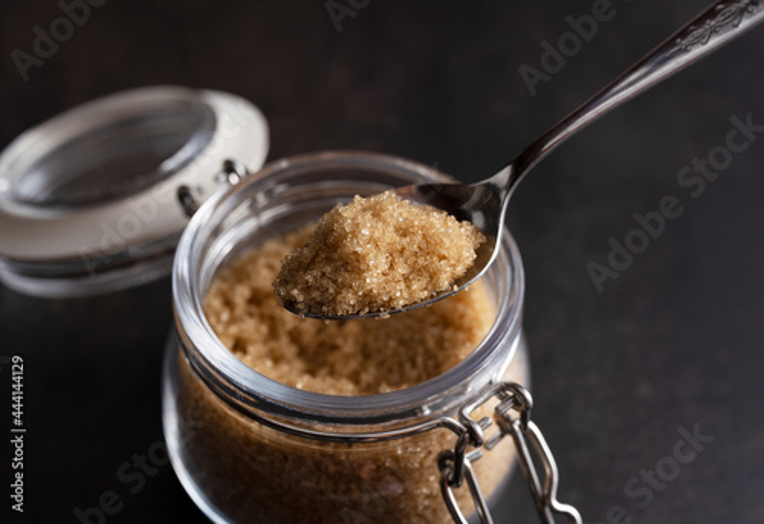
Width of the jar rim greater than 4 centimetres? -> Yes
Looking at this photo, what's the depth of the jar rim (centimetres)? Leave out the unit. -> 29.6
